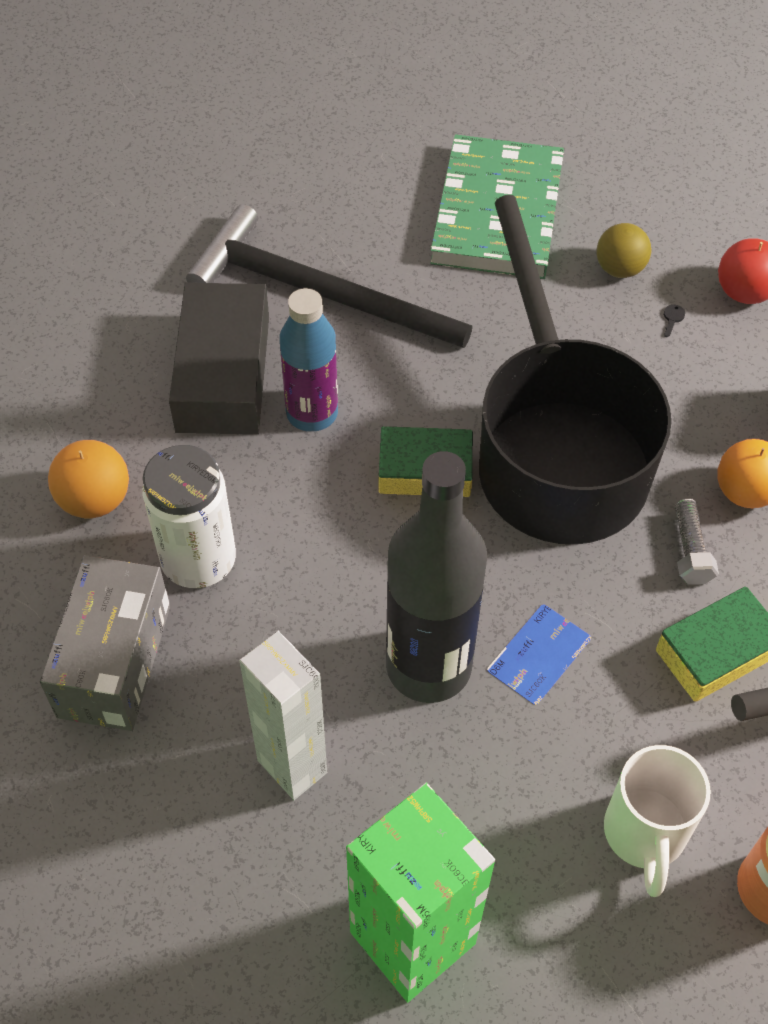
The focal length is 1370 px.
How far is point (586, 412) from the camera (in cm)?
134.6
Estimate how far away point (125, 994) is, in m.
1.047
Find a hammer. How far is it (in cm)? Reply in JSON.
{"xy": [317, 280], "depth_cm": 141.1}
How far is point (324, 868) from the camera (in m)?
1.101
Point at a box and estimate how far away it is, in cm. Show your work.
Pixel: (106, 643)
Opposite edges: (81, 722), (129, 562)
Span in the image = sqrt((129 - 81)**2 + (722 - 562)**2) = 167 px
Actual span ~ 14.1 cm
Depth = focal length * actual span / span in the image = 1370 * 14.1 / 167 = 115.7 cm
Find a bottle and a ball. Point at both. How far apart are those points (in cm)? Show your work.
Bottle: pixel (434, 588), depth ~ 101.9 cm
Ball: pixel (623, 250), depth ~ 140.3 cm
Difference across the image ~ 38.7 cm
Depth difference = 140.3 - 101.9 = 38.4 cm
Total distance = sqrt(difference across the image**2 + depth difference**2) = sqrt(38.7**2 + 38.4**2) = 54.5 cm
